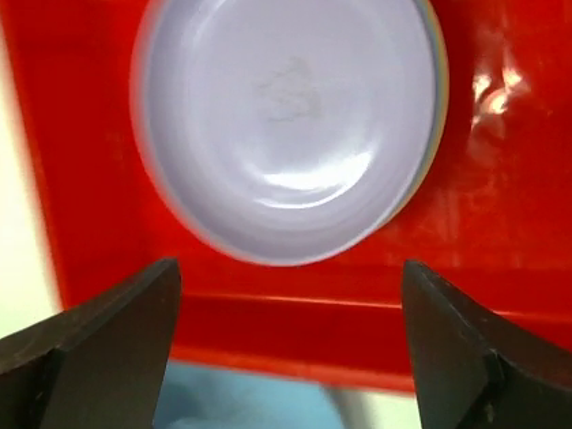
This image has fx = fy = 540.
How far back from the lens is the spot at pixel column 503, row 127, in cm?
The spot at pixel column 503, row 127 is at a depth of 29.9 cm.
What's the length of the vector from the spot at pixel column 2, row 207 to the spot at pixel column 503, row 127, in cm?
Measured in 3D, the distance from the spot at pixel column 2, row 207 to the spot at pixel column 503, row 127 is 48.4 cm.
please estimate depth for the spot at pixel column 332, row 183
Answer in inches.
The spot at pixel column 332, row 183 lies at roughly 12.5 in from the camera.
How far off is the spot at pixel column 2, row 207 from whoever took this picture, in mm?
The spot at pixel column 2, row 207 has a depth from the camera of 551 mm.
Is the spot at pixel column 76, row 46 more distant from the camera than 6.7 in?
yes
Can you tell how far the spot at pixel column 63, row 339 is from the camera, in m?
The spot at pixel column 63, row 339 lies at roughly 0.090 m from the camera.
